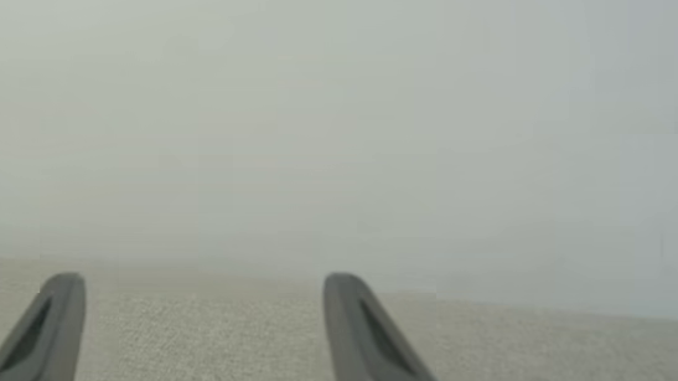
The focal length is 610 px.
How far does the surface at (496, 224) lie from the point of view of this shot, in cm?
Approximately 55.1 cm
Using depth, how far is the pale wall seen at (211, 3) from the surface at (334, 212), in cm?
Approximately 20.8 cm
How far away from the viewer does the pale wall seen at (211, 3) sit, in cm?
Approximately 50.2 cm
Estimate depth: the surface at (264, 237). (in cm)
Approximately 57.1 cm
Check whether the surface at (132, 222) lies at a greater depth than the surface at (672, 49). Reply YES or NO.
YES
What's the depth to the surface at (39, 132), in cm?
Approximately 55.1 cm
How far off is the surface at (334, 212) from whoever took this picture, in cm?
Approximately 55.7 cm
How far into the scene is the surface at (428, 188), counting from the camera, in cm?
Approximately 54.4 cm
